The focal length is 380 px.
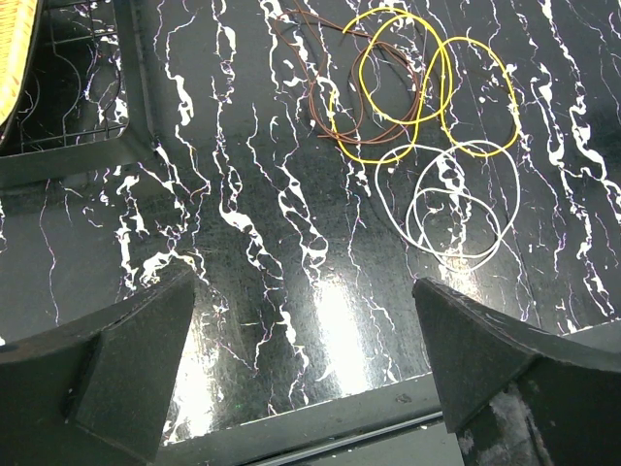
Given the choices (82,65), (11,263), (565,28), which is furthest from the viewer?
(565,28)

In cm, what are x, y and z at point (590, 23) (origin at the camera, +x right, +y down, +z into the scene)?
(32.9, -25.2, 44.3)

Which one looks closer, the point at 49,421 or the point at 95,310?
the point at 49,421

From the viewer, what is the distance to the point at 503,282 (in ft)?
1.22

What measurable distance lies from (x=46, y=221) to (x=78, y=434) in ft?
1.04

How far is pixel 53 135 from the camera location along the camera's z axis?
33.7 cm

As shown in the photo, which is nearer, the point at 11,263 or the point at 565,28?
the point at 11,263

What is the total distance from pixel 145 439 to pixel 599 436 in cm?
10.5

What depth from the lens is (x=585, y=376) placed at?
6.2 cm

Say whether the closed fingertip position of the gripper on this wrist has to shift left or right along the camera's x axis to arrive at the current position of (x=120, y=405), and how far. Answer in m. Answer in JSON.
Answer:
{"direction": "left", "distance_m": 0.043}

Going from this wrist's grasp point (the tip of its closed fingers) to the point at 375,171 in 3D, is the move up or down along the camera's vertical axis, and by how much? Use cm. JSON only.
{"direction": "up", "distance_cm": 8.4}

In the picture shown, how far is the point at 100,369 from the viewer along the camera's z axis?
0.08m

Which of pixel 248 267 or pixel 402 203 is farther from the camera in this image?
pixel 402 203

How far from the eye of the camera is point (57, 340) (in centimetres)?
7.8

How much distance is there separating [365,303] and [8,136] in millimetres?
324

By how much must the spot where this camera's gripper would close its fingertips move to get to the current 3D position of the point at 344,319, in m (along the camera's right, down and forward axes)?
(0.032, 0.056, 0.195)

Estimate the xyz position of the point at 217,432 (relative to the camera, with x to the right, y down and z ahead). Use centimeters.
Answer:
(-7.9, 16.4, 31.5)

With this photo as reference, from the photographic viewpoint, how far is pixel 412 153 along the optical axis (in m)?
0.38

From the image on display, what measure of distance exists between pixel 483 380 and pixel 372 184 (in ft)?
0.95

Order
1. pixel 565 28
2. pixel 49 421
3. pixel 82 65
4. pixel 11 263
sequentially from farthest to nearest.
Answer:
pixel 565 28
pixel 82 65
pixel 11 263
pixel 49 421

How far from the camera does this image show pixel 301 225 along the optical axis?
354 mm

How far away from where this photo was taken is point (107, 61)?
358mm

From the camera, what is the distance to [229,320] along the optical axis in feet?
1.09

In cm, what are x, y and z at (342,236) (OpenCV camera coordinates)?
(2.8, 0.0, 35.8)

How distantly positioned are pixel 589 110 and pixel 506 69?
105mm

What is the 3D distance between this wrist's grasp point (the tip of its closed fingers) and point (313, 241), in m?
0.20

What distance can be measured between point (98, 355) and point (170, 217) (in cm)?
27.8
